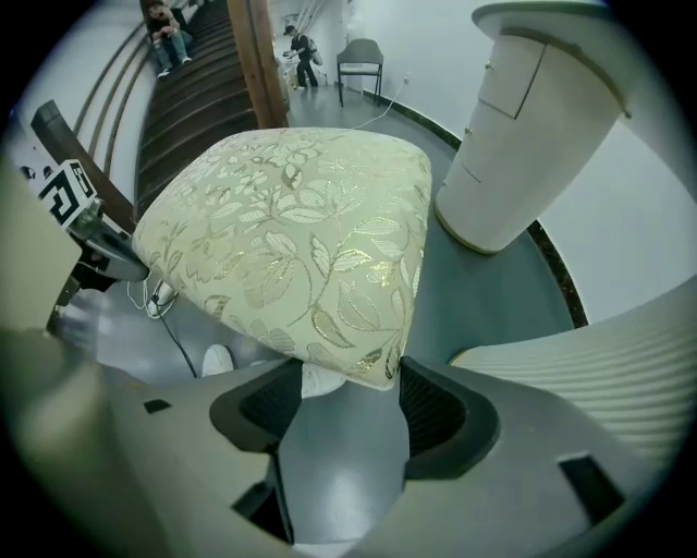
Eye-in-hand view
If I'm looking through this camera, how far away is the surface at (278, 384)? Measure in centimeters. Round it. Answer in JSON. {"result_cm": 7}
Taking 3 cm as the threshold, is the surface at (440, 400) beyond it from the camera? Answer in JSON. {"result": true}
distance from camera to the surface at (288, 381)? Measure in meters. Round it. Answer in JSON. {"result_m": 0.07}
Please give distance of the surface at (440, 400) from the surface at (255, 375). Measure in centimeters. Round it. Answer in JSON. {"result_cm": 8}
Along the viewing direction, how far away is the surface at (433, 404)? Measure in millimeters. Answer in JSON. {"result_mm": 54}
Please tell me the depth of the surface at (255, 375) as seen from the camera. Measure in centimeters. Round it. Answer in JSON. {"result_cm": 6}
